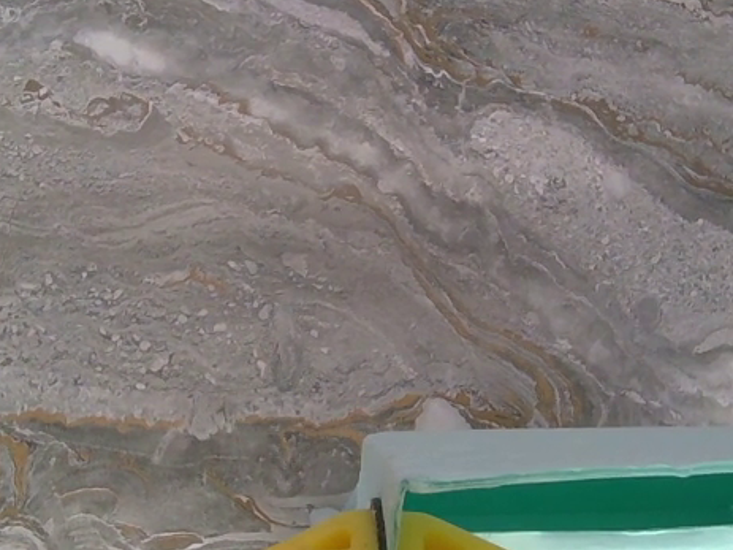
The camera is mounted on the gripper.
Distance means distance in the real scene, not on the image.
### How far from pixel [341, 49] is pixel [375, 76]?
1.8 centimeters.

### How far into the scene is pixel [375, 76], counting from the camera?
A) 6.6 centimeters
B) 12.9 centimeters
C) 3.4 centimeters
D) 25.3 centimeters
D

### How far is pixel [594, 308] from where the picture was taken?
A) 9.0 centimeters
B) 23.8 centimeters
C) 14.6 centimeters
B

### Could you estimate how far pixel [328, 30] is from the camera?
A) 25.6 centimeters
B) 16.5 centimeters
A

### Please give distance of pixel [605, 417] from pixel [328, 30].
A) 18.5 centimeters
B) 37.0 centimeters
A

